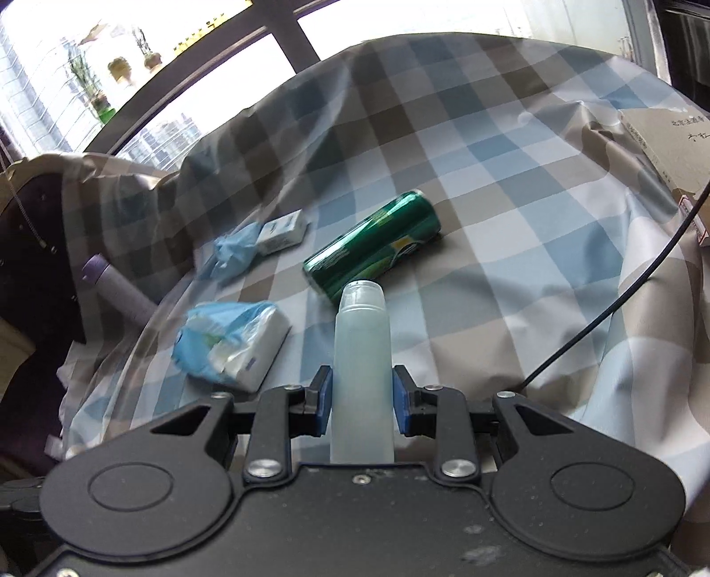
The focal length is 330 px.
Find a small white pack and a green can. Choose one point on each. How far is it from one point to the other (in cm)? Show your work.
Small white pack: pixel (284, 231), depth: about 45.8 cm
Green can: pixel (377, 247), depth: about 30.9 cm
Gap across the image: about 13.2 cm
Depth gap = 45.8 - 30.9 = 14.9 cm
Straight-line distance = sqrt(gap across the image^2 + depth gap^2) = sqrt(13.2^2 + 14.9^2) = 19.9 cm
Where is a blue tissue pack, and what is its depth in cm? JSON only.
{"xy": [231, 344], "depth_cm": 30.2}
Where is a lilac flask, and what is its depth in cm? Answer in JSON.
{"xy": [116, 289], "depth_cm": 52.9}
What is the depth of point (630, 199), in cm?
22.2
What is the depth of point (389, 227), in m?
0.309
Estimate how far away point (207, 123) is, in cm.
73.1
